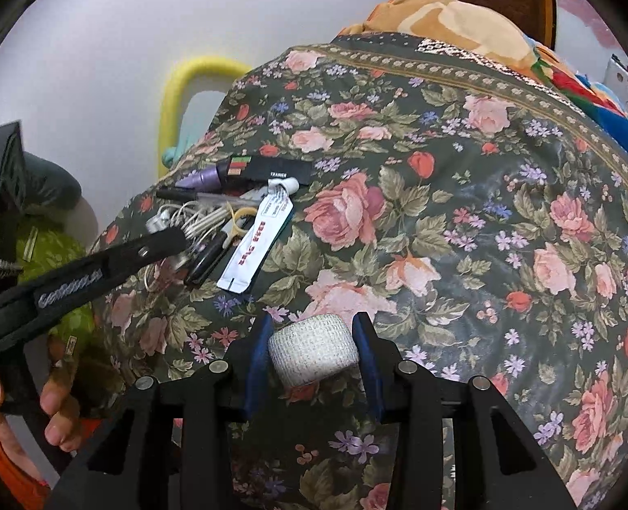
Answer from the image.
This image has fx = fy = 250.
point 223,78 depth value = 73cm
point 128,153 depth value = 64cm
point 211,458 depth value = 4cm
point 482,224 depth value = 16cm
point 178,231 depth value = 15cm
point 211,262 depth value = 18cm
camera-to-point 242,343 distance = 9cm
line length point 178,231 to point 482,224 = 22cm
